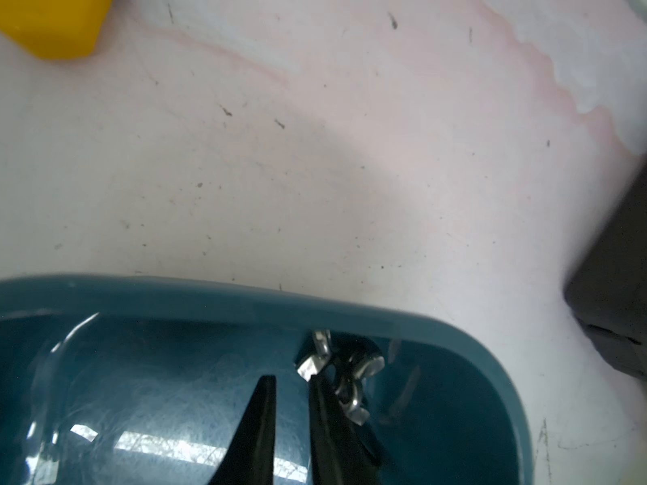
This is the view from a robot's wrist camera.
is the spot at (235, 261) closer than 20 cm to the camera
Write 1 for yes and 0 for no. 1
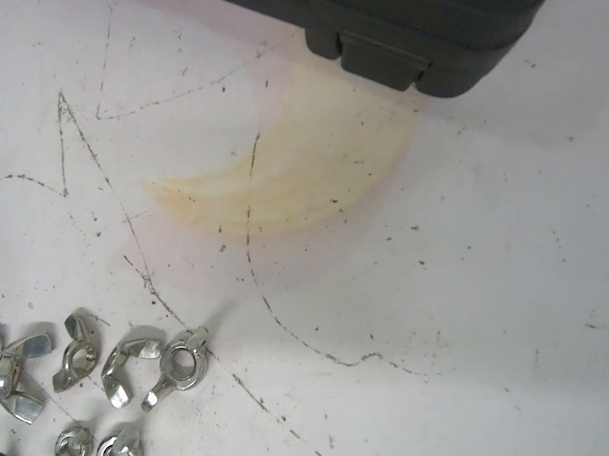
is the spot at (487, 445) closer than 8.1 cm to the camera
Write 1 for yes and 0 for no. 0
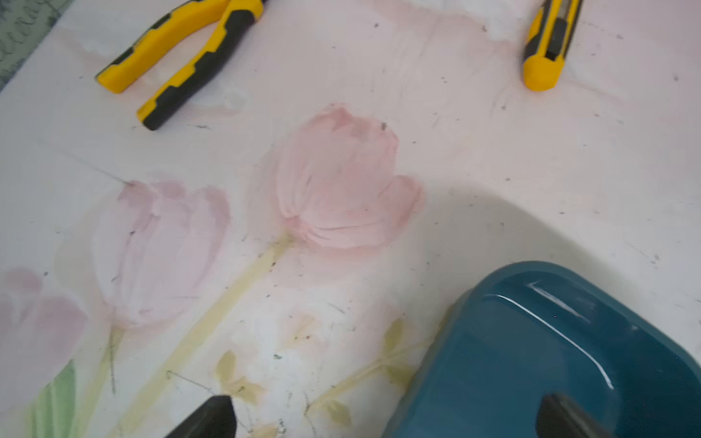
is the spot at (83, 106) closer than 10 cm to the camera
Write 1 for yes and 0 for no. 0
